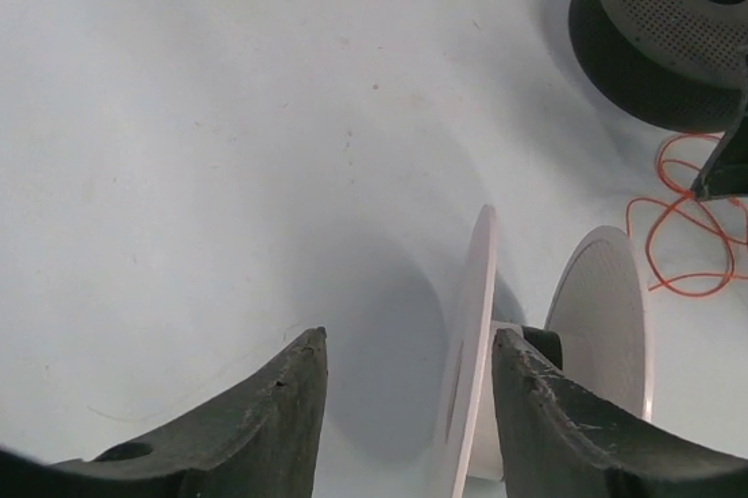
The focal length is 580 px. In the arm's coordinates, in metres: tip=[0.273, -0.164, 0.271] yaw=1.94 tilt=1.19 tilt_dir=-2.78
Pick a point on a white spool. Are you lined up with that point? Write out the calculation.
White spool: at (596, 319)
Where the gripper would land, going straight down: (405, 416)
Error right in the image: about 0.092 m
Error up in the image: about 0.035 m
Image right, in the arm's axes = (cos(yaw), sin(yaw)) = (cos(1.94), sin(1.94)) = (-0.361, 0.933)
Image up, in the arm's axes = (-sin(yaw), cos(yaw)) = (-0.933, -0.361)
Move = error right * image right + error up * image up = 0.092 * (-0.361, 0.933) + 0.035 * (-0.933, -0.361) = (-0.066, 0.073) m
New position = tip + move = (0.273, -0.164) + (-0.066, 0.073) = (0.207, -0.091) m
Length of the move = sqrt((-0.066)^2 + 0.073^2) = 0.098 m
Lined up (within 0.02 m)? 0.098 >= 0.02, so no
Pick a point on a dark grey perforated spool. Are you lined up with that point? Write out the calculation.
Dark grey perforated spool: at (656, 35)
Where the gripper would land, going straight down: (405, 416)
Error right in the image: about 0.180 m
Error up in the image: about 0.261 m
Image right, in the arm's axes = (cos(yaw), sin(yaw)) = (cos(1.94), sin(1.94)) = (-0.361, 0.933)
Image up, in the arm's axes = (-sin(yaw), cos(yaw)) = (-0.933, -0.361)
Move = error right * image right + error up * image up = 0.180 * (-0.361, 0.933) + 0.261 * (-0.933, -0.361) = (-0.308, 0.074) m
New position = tip + move = (0.273, -0.164) + (-0.308, 0.074) = (-0.035, -0.090) m
Length of the move = sqrt((-0.308)^2 + 0.074^2) = 0.317 m
Lined up (within 0.02 m)? 0.317 >= 0.02, so no
